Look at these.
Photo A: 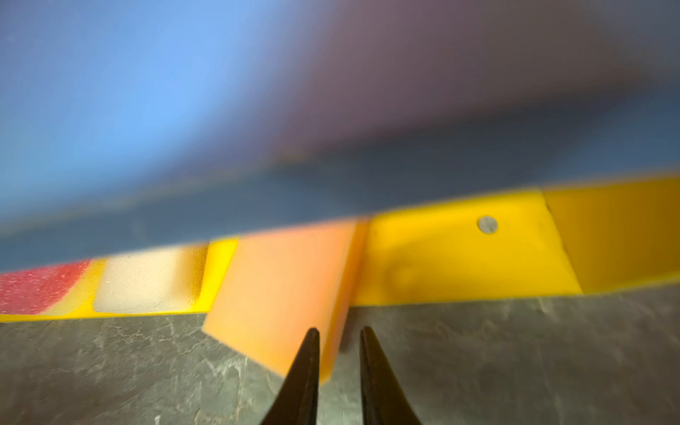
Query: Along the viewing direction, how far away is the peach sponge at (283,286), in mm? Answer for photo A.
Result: 123
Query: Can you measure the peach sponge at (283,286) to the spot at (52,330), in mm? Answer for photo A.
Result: 280
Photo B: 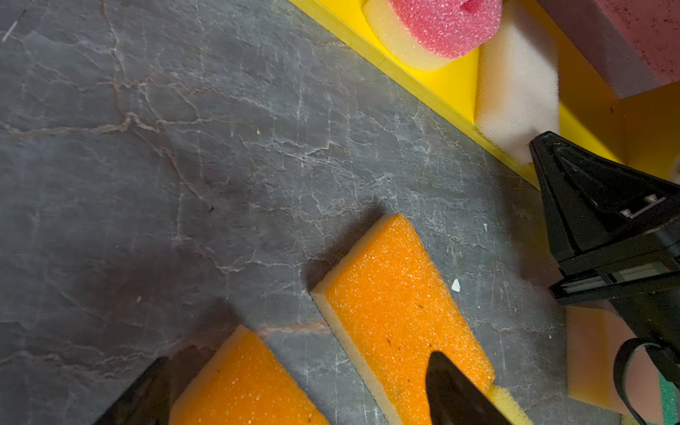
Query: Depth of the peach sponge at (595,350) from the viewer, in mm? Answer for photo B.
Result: 308
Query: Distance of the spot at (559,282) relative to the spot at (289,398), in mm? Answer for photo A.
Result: 129
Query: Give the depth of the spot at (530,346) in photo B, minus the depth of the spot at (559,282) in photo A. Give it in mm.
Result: 176
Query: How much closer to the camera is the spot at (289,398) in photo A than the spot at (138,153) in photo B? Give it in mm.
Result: 69
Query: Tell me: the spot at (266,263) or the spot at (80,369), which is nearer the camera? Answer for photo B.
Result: spot at (80,369)
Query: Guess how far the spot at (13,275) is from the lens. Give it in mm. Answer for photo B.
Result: 103
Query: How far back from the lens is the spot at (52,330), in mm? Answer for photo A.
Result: 231
